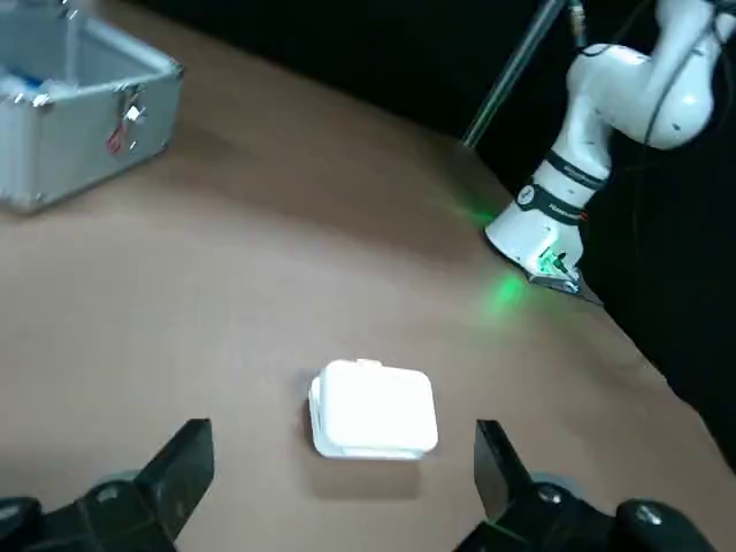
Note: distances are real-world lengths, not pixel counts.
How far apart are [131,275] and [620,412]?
2.129ft

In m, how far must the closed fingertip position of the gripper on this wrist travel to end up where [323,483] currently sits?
0.230

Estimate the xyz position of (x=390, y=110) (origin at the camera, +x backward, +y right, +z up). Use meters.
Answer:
(-1.349, 0.062, 0.520)

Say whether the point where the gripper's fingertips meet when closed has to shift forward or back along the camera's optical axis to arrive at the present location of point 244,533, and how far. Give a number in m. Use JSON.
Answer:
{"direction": "forward", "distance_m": 0.147}

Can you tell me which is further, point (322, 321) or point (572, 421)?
point (572, 421)

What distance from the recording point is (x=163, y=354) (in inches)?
15.02

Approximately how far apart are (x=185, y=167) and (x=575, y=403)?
625 mm

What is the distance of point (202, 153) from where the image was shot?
67.1cm

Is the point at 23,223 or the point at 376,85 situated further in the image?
the point at 376,85

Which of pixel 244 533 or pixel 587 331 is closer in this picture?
pixel 244 533

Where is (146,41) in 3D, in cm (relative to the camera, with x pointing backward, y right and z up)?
(-91.7, -46.4, 49.9)

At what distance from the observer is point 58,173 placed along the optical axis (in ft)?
1.415

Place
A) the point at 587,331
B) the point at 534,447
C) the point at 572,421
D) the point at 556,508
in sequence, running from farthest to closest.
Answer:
the point at 587,331 → the point at 572,421 → the point at 534,447 → the point at 556,508

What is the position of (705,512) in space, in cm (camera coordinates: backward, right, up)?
(-53.9, 40.8, -28.0)

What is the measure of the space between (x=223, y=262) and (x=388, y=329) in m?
0.207

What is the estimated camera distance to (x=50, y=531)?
0.305ft

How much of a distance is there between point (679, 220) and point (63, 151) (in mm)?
912

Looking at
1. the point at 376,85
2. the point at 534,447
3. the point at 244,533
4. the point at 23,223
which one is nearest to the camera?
the point at 244,533

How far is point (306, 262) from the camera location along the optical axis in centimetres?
57.5

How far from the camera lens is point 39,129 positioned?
382 millimetres

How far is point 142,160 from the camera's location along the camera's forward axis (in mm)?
569

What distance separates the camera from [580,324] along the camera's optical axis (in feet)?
2.597

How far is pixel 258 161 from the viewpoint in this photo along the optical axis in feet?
2.387

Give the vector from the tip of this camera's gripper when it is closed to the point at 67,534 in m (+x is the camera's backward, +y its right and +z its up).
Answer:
(0.064, -0.055, -0.002)

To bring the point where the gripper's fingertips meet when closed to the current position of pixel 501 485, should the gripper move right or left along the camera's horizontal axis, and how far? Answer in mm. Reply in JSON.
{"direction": "right", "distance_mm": 40}

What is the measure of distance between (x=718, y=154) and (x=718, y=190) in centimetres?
6.1

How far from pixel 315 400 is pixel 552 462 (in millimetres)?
286
